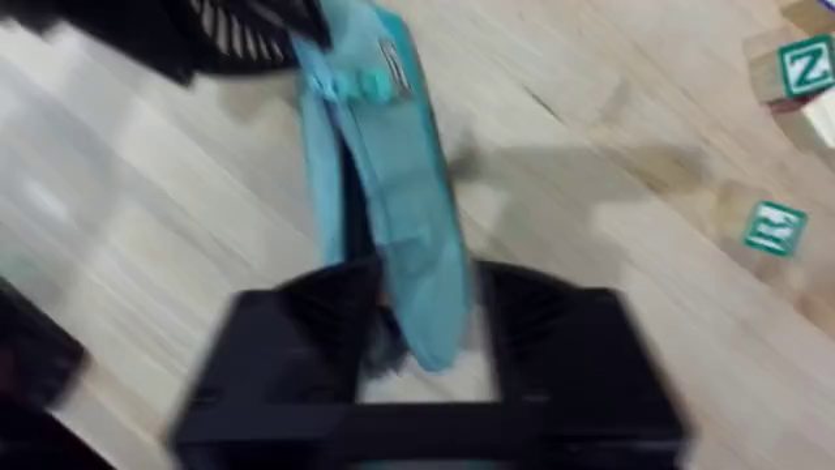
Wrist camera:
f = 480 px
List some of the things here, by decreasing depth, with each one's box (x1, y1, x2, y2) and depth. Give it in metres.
- wooden letter block: [707, 180, 806, 303], 0.310 m
- wooden letter block: [744, 29, 835, 112], 0.280 m

